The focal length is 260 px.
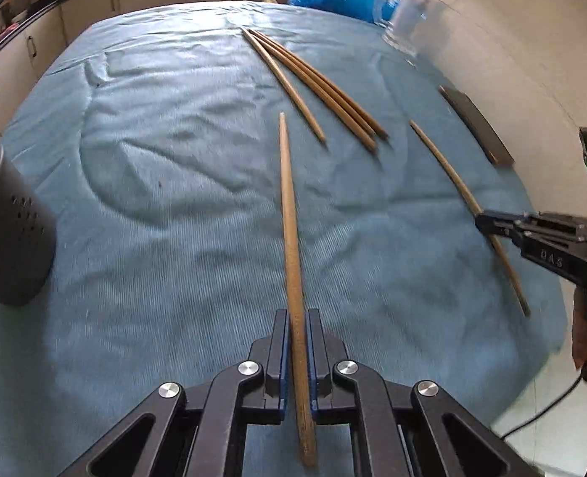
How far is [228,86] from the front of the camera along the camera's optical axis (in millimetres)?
201

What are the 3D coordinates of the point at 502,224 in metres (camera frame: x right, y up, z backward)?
(0.179, 0.015, -0.169)

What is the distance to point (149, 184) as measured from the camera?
143 millimetres

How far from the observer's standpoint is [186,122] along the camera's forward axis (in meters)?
0.17

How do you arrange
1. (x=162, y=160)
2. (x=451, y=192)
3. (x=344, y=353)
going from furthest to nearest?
(x=451, y=192)
(x=162, y=160)
(x=344, y=353)

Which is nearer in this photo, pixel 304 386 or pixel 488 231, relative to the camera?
pixel 304 386

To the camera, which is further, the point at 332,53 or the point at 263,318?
the point at 332,53

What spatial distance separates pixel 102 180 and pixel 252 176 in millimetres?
105

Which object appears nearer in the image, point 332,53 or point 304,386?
point 304,386

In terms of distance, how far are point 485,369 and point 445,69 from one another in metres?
0.69

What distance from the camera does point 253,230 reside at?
14.7 centimetres

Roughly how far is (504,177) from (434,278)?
25.5 centimetres

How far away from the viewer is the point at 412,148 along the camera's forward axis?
0.730 feet

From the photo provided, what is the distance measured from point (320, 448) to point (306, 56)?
1.198ft

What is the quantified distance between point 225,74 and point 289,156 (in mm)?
126

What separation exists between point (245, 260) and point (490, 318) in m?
0.20

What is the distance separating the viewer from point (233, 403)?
60 millimetres

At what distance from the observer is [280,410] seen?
0.06 meters

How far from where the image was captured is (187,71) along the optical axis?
20.2 centimetres

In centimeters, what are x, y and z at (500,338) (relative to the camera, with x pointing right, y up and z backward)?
(17.6, -8.3, -15.4)

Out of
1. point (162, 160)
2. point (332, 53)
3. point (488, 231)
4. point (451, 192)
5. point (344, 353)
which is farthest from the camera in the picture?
point (332, 53)

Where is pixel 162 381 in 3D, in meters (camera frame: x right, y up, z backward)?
(-0.064, -0.069, -0.100)

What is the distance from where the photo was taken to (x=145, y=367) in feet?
0.33
